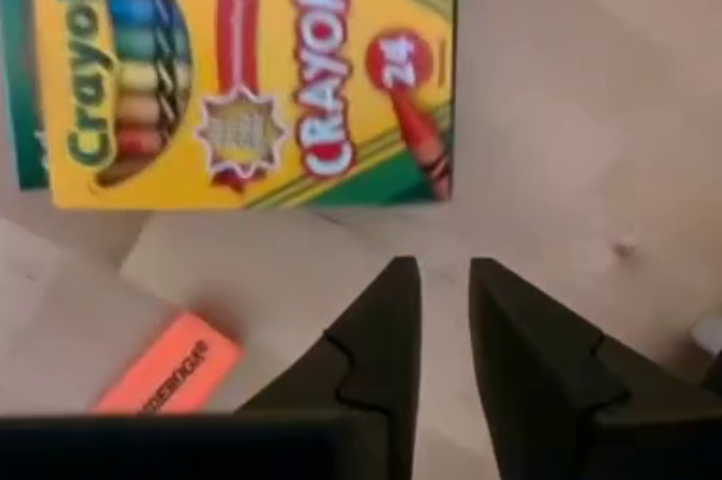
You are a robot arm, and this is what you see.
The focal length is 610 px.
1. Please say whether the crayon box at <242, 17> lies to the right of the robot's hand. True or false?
false
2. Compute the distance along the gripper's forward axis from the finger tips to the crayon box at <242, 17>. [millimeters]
46 millimeters
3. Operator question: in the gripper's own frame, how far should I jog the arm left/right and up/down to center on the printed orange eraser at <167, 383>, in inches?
2.9 inches left, 2.3 inches down
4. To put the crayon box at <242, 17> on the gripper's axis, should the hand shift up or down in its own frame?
up
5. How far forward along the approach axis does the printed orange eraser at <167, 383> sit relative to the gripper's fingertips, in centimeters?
4.5 centimeters
